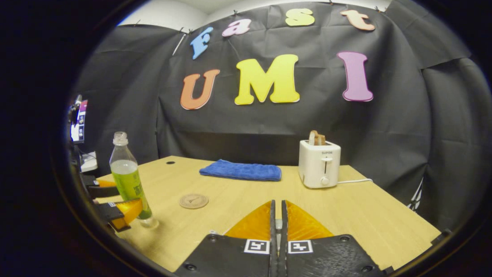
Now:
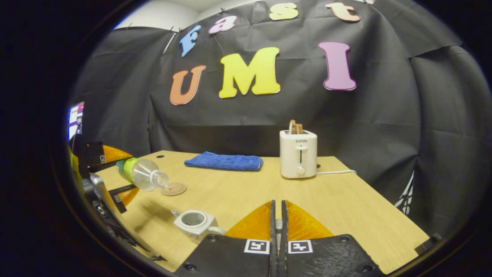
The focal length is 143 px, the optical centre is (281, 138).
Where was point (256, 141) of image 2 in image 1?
[272, 150]
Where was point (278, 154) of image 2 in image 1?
[296, 163]
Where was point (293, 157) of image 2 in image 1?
[318, 168]
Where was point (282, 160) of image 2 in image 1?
[305, 170]
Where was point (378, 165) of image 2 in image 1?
[391, 173]
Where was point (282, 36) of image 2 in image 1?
[300, 43]
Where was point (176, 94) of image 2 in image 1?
[188, 98]
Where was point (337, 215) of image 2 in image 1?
[365, 222]
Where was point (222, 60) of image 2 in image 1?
[238, 65]
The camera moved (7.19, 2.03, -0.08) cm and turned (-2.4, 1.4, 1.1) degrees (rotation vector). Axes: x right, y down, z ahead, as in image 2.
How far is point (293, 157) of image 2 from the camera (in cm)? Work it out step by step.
In image 1: (318, 168)
Lens distortion: too large to triangulate
Depth by eye ≈ 45.7 cm
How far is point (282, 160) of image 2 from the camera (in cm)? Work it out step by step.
In image 1: (305, 170)
Lens distortion: too large to triangulate
Depth by eye ≈ 48.1 cm
